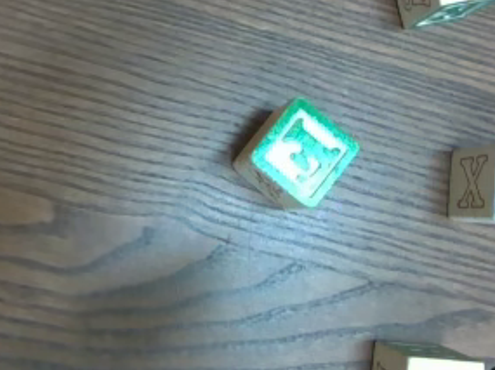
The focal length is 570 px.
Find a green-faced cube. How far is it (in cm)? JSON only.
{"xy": [297, 155], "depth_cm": 20.2}
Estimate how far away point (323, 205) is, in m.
0.234
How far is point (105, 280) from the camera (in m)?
0.223
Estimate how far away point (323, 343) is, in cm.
23.1
